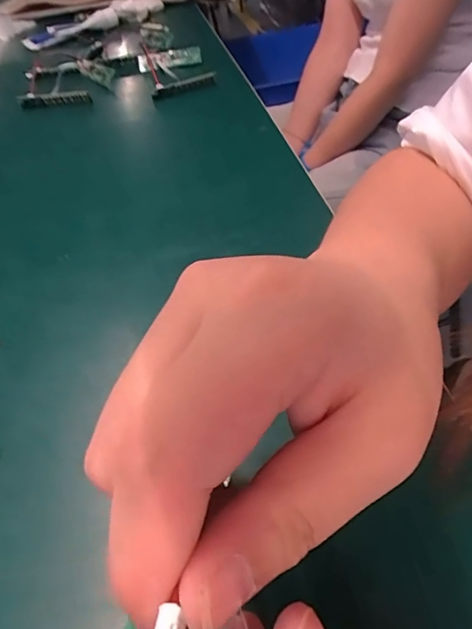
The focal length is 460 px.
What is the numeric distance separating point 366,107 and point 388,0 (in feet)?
0.454

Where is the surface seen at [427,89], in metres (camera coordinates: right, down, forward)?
(0.281, -0.330, 0.671)

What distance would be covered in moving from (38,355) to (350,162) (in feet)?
1.919

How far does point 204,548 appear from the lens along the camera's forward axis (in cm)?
8.1

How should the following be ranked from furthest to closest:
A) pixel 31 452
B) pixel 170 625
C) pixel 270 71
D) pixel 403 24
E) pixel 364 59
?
pixel 270 71, pixel 364 59, pixel 403 24, pixel 31 452, pixel 170 625

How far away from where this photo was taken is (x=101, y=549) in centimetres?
18.8

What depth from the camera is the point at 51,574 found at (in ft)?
0.603

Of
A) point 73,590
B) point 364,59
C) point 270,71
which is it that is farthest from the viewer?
point 270,71

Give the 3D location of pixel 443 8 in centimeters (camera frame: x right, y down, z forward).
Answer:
(26.7, -39.4, 58.9)

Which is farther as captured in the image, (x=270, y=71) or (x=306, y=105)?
(x=270, y=71)

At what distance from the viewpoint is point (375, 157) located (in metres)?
0.688

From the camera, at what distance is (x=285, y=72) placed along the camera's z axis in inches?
50.36

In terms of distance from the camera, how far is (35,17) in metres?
0.906

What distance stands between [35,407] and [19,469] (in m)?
0.036

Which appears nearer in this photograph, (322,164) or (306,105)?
(322,164)

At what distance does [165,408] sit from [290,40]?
1.440 m

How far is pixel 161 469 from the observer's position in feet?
0.251

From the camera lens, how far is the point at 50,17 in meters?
0.924

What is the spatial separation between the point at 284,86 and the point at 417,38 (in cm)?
45.6

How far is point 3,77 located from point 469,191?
0.621 metres

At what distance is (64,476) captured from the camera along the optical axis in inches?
8.39

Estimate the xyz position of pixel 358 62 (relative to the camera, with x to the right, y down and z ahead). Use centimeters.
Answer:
(20.4, -42.0, 76.2)
